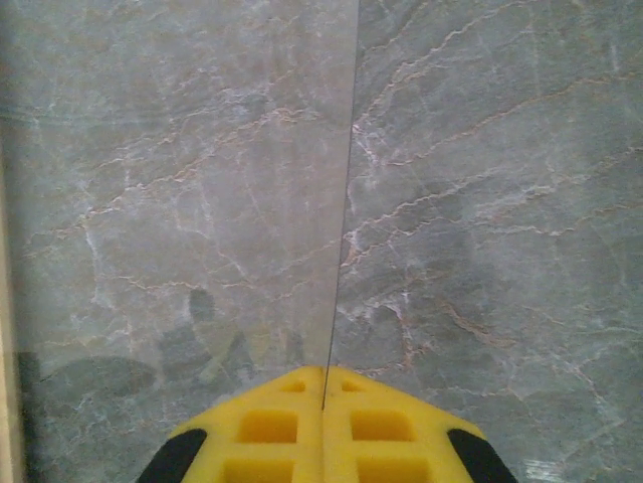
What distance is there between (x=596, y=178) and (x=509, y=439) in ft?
0.342

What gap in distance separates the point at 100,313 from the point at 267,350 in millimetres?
93

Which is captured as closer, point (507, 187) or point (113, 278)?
point (507, 187)

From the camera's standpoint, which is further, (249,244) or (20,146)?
(20,146)

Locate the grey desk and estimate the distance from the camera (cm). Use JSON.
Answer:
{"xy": [482, 201], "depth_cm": 15.0}

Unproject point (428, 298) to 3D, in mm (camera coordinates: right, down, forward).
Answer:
(41, 24, 158)

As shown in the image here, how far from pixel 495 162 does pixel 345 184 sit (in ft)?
0.193

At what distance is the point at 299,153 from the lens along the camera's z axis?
0.549ft

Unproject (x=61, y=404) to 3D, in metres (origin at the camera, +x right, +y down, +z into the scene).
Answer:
(-0.143, 0.090, 0.210)

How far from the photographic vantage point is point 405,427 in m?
0.070

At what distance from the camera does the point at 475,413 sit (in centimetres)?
15.6

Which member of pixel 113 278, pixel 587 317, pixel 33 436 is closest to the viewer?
pixel 587 317

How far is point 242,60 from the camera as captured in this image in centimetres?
17.2

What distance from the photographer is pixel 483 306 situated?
0.500 ft

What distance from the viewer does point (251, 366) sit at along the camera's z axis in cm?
18.0

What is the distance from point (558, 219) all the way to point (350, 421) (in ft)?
0.386

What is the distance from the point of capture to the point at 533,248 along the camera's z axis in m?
0.147

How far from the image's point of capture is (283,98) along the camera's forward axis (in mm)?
168
